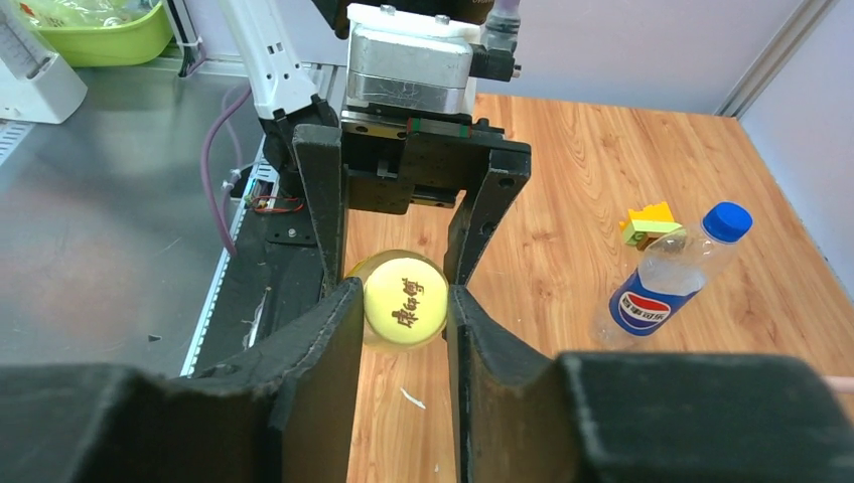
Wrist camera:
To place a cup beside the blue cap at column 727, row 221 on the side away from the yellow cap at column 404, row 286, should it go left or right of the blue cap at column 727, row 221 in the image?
right

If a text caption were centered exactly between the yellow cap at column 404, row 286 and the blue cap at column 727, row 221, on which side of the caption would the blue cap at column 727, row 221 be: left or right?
right

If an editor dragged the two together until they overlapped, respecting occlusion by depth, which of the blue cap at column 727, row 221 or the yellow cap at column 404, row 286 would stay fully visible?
the yellow cap

